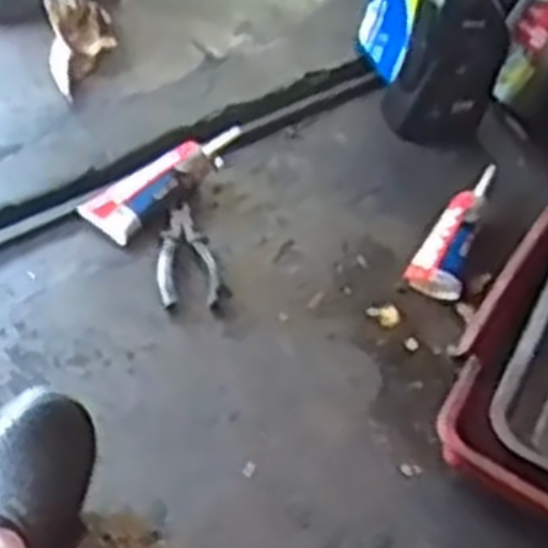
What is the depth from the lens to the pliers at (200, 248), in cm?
113.0
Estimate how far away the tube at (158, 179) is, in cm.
120.1
